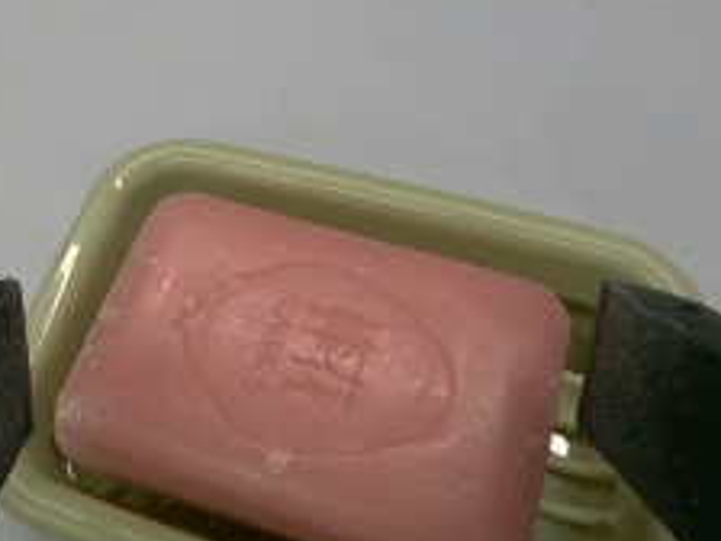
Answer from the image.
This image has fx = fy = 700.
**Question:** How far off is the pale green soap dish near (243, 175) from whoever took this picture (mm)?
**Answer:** 144 mm

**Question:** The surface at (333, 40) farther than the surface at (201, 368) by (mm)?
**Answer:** 100 mm

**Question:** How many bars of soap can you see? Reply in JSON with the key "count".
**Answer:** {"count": 1}

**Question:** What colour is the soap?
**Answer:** The soap is pink.

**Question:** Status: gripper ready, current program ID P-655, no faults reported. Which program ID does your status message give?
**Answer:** The current program ID is P-655.

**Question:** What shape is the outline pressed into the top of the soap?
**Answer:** The outline pressed into the soap is roughly oval.

